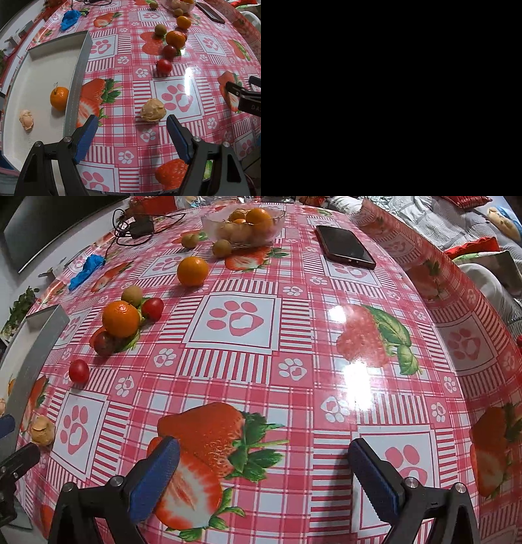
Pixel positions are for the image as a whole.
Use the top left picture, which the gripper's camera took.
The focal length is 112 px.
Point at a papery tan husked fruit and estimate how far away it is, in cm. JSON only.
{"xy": [153, 110], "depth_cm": 12.3}
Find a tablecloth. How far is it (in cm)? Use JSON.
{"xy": [189, 50], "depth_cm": 19.3}
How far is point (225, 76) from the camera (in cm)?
16.0
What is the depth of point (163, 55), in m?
0.191
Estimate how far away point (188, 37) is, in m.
0.213
